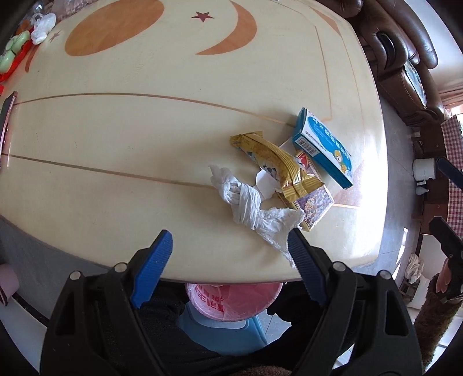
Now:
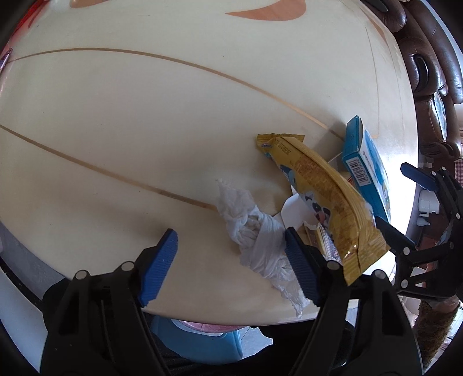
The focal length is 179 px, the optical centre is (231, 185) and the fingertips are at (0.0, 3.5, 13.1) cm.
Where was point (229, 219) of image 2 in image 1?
[219, 186]
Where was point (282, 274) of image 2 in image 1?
[264, 224]
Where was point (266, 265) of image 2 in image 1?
[249, 216]
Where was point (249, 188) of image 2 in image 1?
[230, 168]
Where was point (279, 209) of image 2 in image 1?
[254, 182]
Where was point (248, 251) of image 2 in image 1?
[236, 207]
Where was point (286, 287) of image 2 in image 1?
[274, 239]
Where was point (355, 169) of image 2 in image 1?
[304, 145]
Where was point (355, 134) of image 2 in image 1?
[300, 120]
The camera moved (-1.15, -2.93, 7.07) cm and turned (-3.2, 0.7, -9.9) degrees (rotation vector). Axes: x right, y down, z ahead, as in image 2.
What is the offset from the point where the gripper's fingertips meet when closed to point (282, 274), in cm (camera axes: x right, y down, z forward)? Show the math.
Same point in image 1: (264, 224)
Lens distortion: too large to triangulate
Estimated depth ~ 11.8 cm
Right of the camera ~ 3.8 cm
Down from the camera ~ 6.7 cm
Offset = (right, down, depth) - fingertips = (3.8, 6.7, 11.8) - (0.0, 3.5, 13.1) = (3.8, 3.2, -1.3) cm
Between the fingers? no
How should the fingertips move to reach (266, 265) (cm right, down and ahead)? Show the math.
Same point in image 1: (249, 216)
Lens distortion: too large to triangulate
Estimated depth ~ 11.1 cm
Right of the camera ~ 2.3 cm
Down from the camera ~ 5.5 cm
Offset = (right, down, depth) - fingertips = (2.3, 5.5, 11.1) - (0.0, 3.5, 13.1) = (2.3, 2.0, -2.0) cm
Between the fingers? maybe
